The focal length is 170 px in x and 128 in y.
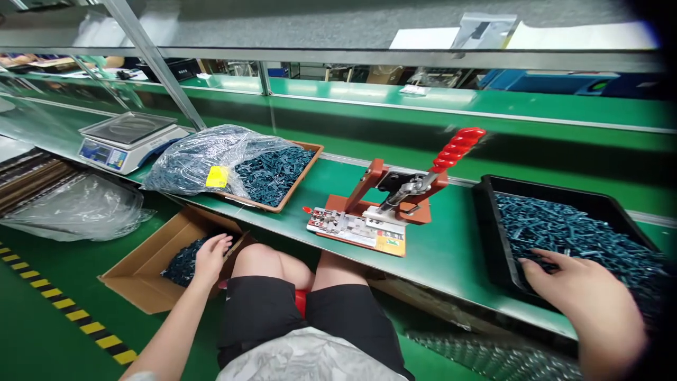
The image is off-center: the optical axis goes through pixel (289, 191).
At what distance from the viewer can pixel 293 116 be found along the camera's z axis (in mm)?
1289

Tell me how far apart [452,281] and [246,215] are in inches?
20.68

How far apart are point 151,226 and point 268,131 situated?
4.545ft

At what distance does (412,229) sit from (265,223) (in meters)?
0.411

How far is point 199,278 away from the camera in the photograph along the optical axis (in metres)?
0.354

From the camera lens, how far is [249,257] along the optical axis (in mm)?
541

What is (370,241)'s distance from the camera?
391mm

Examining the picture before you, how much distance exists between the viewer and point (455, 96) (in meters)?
1.075

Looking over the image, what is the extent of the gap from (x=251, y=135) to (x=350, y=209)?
1.421ft

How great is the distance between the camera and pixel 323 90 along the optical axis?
3.146m

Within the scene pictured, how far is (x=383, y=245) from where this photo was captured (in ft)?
1.277

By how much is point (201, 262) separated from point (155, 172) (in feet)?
1.254

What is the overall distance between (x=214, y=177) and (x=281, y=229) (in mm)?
273

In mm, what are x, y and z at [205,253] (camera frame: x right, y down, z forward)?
(-203, 201, 402)

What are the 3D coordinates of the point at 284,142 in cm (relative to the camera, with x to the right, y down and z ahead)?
(-1.4, -22.1, 57.7)

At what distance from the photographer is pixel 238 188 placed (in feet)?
1.503

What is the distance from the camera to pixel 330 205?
47.2 cm

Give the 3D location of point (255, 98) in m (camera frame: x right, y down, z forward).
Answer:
(-0.229, -0.839, 1.133)
